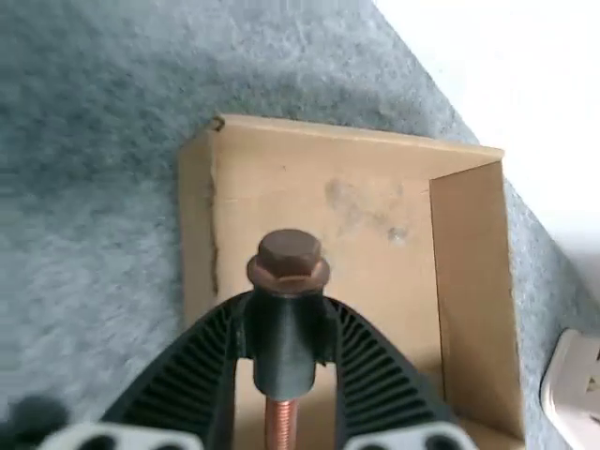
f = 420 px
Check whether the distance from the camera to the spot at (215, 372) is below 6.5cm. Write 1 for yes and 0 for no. 0
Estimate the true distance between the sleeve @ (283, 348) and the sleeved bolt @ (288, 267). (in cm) 2.2
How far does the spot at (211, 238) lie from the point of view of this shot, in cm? 14.8
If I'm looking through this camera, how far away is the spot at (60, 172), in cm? 16.4
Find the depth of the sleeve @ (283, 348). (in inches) 4.3
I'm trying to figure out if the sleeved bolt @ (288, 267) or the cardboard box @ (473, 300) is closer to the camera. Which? sleeved bolt
